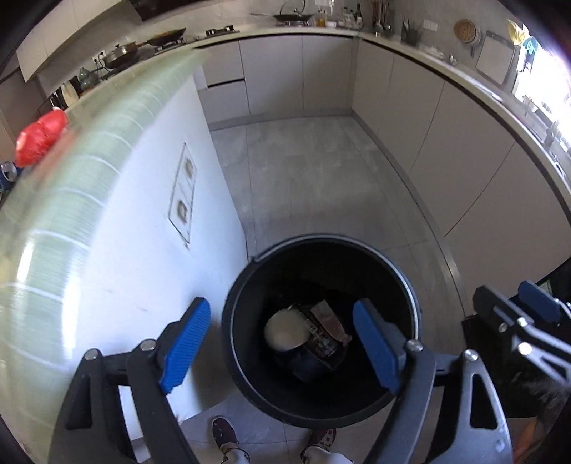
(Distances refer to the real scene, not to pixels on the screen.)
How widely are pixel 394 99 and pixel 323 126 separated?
0.66 meters

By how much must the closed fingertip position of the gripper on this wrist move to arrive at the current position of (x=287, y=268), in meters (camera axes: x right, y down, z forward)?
(0.013, 0.001, 0.176)

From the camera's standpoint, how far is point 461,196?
69.8 cm

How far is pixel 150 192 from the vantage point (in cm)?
22.6

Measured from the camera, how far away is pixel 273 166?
4.261 ft

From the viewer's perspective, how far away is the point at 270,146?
1409 mm

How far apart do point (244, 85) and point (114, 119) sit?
5.077 feet

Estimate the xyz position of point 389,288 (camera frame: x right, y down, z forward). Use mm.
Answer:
(146, 59, 258)

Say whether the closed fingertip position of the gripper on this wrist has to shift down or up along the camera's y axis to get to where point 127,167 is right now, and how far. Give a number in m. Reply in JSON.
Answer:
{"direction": "up", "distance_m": 0.113}

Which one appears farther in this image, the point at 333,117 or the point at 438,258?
the point at 333,117

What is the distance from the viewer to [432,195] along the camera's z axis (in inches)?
36.05

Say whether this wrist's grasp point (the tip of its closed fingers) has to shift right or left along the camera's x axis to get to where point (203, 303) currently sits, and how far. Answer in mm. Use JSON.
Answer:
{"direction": "left", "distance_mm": 39}

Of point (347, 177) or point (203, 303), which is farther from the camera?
point (347, 177)

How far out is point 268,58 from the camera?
1099 millimetres

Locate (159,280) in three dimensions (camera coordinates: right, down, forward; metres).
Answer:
(-0.137, 0.042, 0.223)

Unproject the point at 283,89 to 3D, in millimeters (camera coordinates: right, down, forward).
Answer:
(35, -1159, 1352)

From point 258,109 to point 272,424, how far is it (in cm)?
197.0

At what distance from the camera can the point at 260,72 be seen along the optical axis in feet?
3.94

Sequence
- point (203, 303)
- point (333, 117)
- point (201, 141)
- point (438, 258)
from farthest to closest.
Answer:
point (333, 117) > point (438, 258) > point (201, 141) > point (203, 303)

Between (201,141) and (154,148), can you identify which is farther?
(201,141)

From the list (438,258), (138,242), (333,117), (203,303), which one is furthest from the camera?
(333,117)

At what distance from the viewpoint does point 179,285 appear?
27.3 cm

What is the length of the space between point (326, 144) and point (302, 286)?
51.69 inches

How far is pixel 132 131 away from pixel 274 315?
1.171ft

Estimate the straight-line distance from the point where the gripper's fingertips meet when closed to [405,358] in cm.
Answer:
8.3

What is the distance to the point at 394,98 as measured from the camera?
3.088ft

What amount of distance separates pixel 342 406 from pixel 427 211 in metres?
1.15
